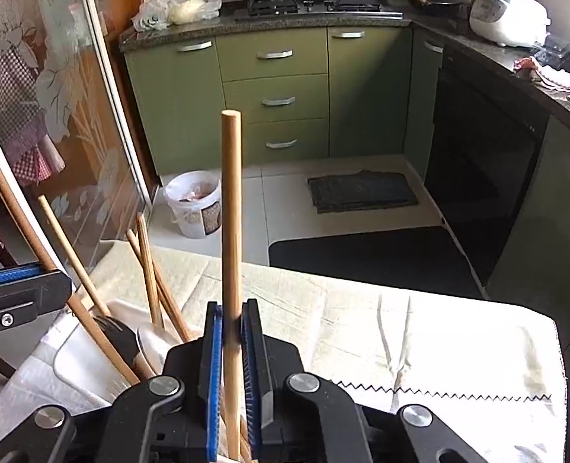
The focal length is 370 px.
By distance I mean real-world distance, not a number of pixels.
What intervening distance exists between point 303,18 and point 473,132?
806 mm

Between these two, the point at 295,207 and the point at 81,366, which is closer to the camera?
the point at 81,366

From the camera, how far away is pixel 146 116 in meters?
1.53

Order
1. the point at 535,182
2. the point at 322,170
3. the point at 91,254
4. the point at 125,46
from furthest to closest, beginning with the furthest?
the point at 322,170 > the point at 125,46 > the point at 91,254 > the point at 535,182

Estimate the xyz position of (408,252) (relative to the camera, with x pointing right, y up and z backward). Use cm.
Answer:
(49.4, -8.2, -139.7)

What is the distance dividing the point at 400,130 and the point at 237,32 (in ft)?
2.98

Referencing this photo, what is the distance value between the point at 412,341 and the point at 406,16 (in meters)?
1.51

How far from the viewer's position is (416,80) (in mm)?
1454

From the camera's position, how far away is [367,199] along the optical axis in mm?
1654

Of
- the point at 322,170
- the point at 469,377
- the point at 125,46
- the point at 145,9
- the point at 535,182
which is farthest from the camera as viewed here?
the point at 322,170

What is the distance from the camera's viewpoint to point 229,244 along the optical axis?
0.12m

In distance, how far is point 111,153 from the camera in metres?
1.27

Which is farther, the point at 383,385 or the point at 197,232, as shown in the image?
the point at 197,232

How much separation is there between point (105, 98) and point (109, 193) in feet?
1.23

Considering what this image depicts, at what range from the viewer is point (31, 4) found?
2.192 feet

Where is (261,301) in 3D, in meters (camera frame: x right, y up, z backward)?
(-0.025, -0.078, -0.404)

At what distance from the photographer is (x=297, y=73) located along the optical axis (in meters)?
1.48

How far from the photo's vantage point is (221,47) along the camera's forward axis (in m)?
1.36

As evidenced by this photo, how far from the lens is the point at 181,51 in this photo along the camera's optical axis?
1347 mm

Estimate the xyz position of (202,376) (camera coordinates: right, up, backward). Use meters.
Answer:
(-0.019, -0.036, -0.083)

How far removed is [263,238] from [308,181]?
17.06 inches

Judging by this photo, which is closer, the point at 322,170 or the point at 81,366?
the point at 81,366
